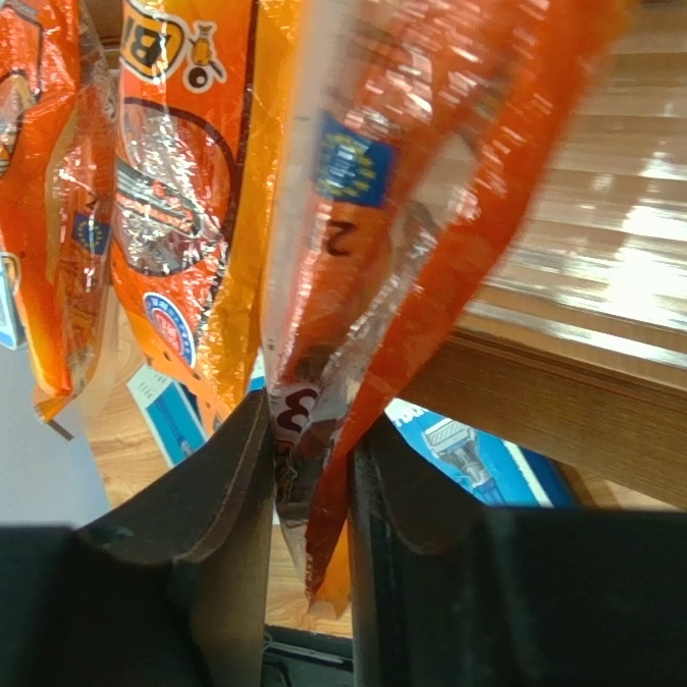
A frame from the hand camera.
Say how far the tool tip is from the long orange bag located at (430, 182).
Approximately 2.5 inches
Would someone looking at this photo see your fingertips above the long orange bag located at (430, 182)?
No
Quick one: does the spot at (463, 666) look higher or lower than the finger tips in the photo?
Lower
